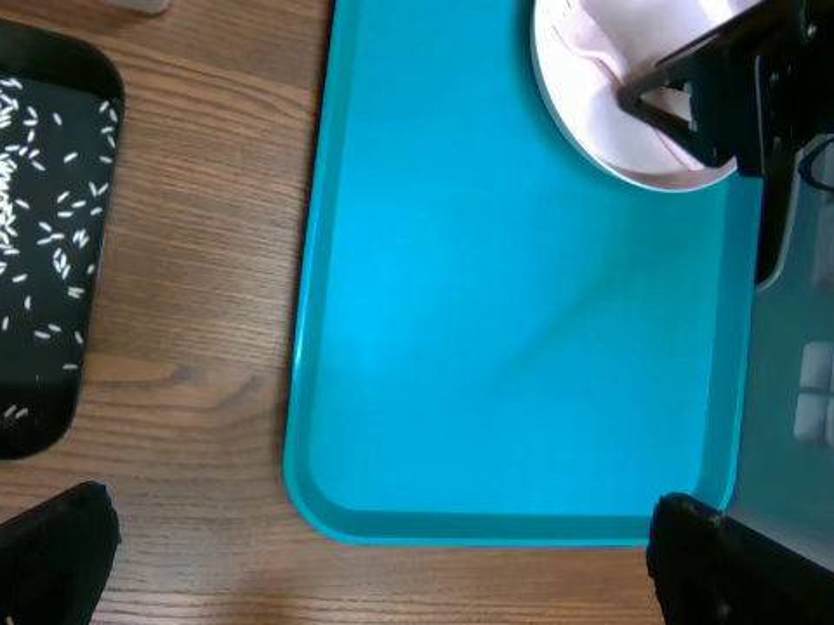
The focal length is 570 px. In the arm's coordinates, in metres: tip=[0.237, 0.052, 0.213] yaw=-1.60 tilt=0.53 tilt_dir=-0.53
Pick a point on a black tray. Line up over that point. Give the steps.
Black tray: at (9, 367)
Where the gripper would land: (271, 375)
Offset right in the image ≈ -0.126 m
Offset up in the image ≈ 0.006 m
Image right, in the arm's axes = (cos(yaw), sin(yaw)) = (cos(-1.60), sin(-1.60)) = (-0.029, -1.000)
Image up, in the arm's axes = (-sin(yaw), cos(yaw)) = (1.000, -0.029)
Move = offset right × image right + offset up × image up = -0.126 × (-0.029, -1.000) + 0.006 × (1.000, -0.029) = (0.010, 0.126) m
Goal = tip + move = (0.237, 0.052) + (0.010, 0.126) = (0.247, 0.178) m
Distance to move = √(0.010² + 0.126²) = 0.126 m
Lined up before the move (within 0.02 m)? 0.126 ≥ 0.02, so no
